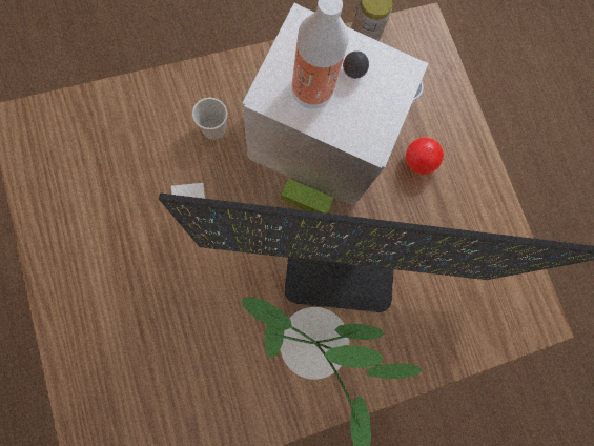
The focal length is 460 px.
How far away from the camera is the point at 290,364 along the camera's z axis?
79.2 centimetres

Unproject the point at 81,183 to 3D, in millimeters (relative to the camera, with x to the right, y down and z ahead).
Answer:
(-437, -80, 944)

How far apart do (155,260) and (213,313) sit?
159mm

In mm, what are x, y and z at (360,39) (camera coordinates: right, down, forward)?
(108, -312, 782)

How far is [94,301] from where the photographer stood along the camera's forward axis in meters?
0.90

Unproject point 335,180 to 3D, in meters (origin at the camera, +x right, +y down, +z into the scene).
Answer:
(0.075, -0.081, 0.877)

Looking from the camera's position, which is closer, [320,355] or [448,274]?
[320,355]

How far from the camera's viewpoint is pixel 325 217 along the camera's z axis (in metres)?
0.53

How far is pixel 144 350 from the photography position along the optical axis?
885 mm

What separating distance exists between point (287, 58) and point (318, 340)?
0.48 m

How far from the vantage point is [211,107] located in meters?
0.95

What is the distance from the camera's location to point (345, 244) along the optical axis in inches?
26.50

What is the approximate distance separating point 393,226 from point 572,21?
200.2 centimetres

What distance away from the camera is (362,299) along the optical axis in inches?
36.42

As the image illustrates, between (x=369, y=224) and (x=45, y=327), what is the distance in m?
0.69

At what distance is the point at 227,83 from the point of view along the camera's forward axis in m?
1.01

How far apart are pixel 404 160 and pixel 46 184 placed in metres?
0.74

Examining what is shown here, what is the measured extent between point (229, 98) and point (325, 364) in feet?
1.94

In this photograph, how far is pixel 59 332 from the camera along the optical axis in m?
0.88
